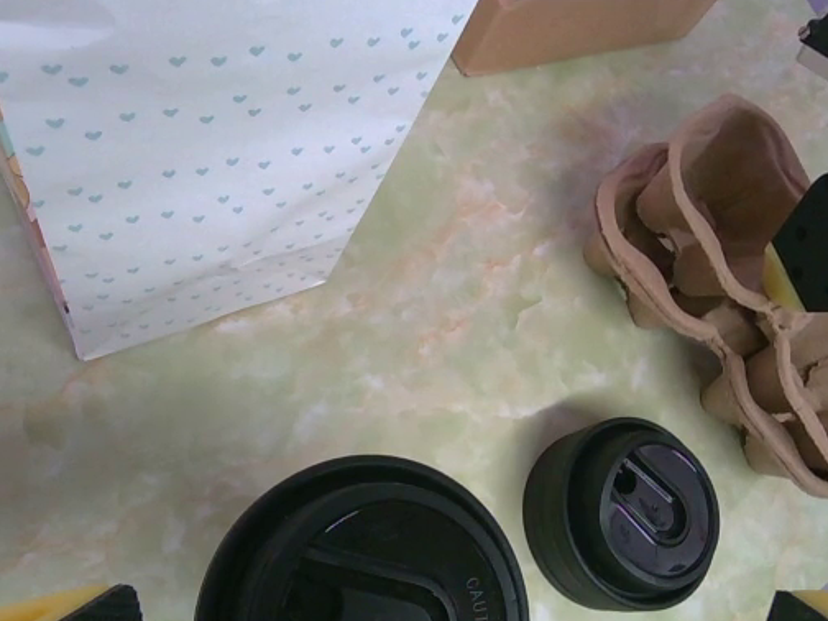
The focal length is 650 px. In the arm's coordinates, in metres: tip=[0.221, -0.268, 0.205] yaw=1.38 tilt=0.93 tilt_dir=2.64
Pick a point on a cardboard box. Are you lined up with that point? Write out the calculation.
Cardboard box: at (511, 33)
Spot straight below the gripper: (345, 595)
Gap right in the image ≈ 0.093 m
Gap up in the image ≈ 0.305 m
Image right, in the arm's axes = (cos(yaw), sin(yaw)) = (cos(1.38), sin(1.38)) = (0.190, 0.982)
Image up, in the arm's axes = (-sin(yaw), cos(yaw)) = (-0.982, 0.190)
Move = gap right · image right + gap up · image up = 0.093 · (0.190, 0.982) + 0.305 · (-0.982, 0.190) = (-0.282, 0.149) m
Goal = tip + move = (0.221, -0.268) + (-0.282, 0.149) = (-0.061, -0.119) m
Distance to move = √((-0.282)² + 0.149²) = 0.319 m
Lined up (within 0.02 m)? 0.319 ≥ 0.02, so no
